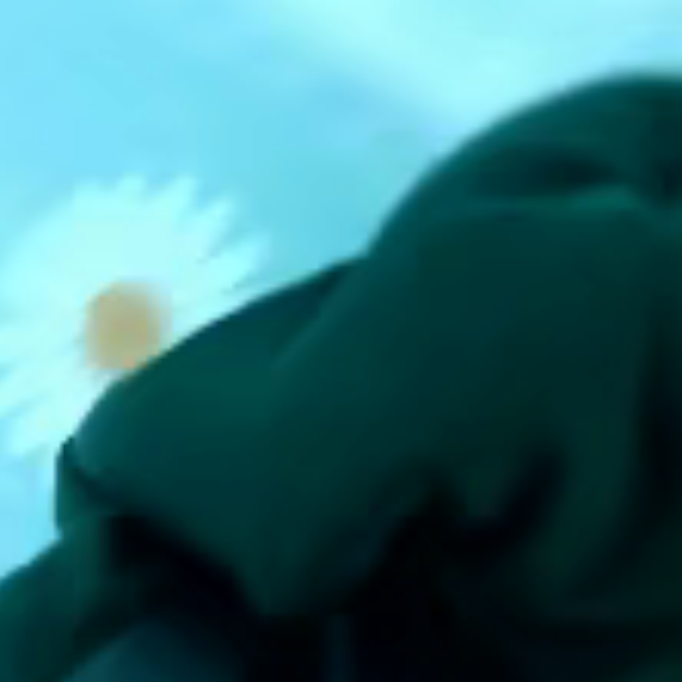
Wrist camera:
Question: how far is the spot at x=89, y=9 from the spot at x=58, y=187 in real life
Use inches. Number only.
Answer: 2.9

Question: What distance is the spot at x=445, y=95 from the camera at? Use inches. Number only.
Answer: 19.2

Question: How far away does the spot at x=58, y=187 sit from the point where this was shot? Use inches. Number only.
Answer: 21.1

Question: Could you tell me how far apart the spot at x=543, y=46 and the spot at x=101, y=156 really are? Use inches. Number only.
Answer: 6.8

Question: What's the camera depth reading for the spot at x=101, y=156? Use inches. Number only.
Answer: 21.0

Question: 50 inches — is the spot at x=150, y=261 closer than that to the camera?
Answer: yes

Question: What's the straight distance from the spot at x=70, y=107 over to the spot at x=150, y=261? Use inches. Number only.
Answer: 3.0

